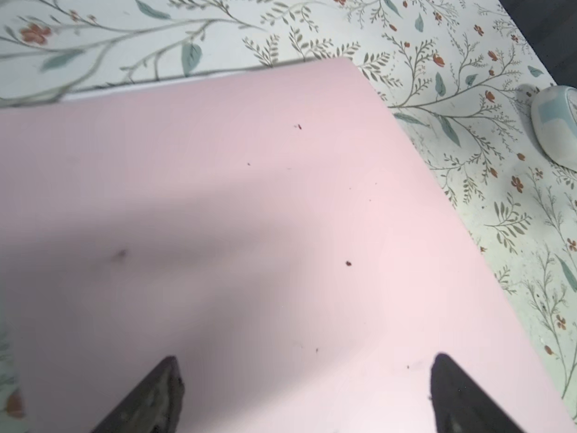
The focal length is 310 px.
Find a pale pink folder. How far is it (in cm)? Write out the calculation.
Position in the image: (184, 208)
Edges: (10, 332), (484, 262)
Apparent span = √((484 - 10)² + (332 - 262)²) = 479 px
Real span ≈ 30.7 cm
Depth = focal length × real span / apparent span = 310 × 30.7 / 479 = 19.9 cm
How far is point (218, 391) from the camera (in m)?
0.159
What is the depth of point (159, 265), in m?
0.171
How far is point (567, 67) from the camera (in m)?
0.492
